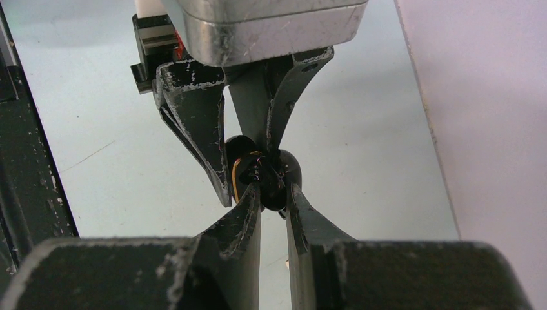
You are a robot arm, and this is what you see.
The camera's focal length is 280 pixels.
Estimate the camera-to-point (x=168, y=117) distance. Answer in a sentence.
Point (x=168, y=117) lies at roughly 17cm from the camera.
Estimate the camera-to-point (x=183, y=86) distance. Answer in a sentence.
Point (x=183, y=86) lies at roughly 9cm from the camera.
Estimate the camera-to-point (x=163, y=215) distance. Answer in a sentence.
Point (x=163, y=215) lies at roughly 40cm from the camera.
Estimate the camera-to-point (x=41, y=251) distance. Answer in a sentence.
Point (x=41, y=251) lies at roughly 3cm from the camera.
